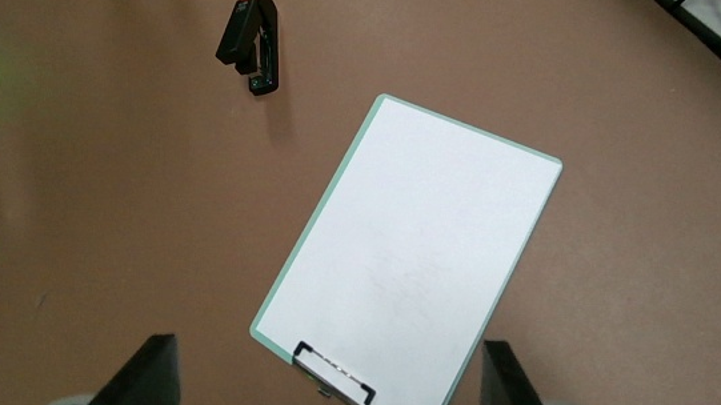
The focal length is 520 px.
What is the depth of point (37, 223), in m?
0.739
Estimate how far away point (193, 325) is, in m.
0.590
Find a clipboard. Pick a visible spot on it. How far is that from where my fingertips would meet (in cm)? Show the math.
Where the fingertips would meet: pixel (334, 351), depth ≈ 16.4 cm
Clipboard: pixel (379, 307), depth ≈ 51.9 cm
Forward = object depth - fingertip depth = 51.9 - 16.4 = 35.5 cm
Right of the fingertips ≈ 2.2 cm
Down from the fingertips ≈ 8.5 cm
Straight-line distance = sqrt(forward^2 + right^2 + down^2) = sqrt(35.5^2 + 2.2^2 + 8.5^2) = 36.6 cm
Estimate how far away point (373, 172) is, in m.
0.574
